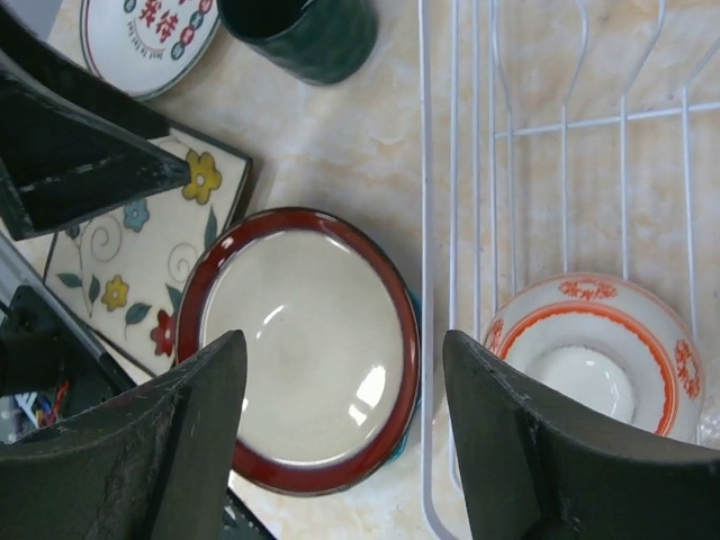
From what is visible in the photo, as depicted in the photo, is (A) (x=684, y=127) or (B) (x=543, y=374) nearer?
(B) (x=543, y=374)

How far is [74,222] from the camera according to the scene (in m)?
0.234

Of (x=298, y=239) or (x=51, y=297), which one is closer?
(x=298, y=239)

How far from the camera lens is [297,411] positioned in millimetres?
354

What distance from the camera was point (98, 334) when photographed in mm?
463

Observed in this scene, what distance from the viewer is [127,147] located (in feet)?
0.760

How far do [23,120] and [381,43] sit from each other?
0.254 metres

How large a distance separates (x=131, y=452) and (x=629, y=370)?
212mm

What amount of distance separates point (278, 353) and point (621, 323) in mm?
230

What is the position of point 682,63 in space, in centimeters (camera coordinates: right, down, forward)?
(18.8, -12.0, 28.2)

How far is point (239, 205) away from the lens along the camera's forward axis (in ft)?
1.373

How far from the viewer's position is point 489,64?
1.087 feet

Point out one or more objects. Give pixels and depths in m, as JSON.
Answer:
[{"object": "teal mug", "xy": [303, 34], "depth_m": 0.309}]

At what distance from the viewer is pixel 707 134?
27.4 cm

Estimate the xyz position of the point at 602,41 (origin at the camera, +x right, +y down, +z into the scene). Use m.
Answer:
(0.151, -0.143, 0.301)

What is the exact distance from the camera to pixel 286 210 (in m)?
0.347

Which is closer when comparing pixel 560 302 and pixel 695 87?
pixel 560 302

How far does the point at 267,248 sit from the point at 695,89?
0.290m
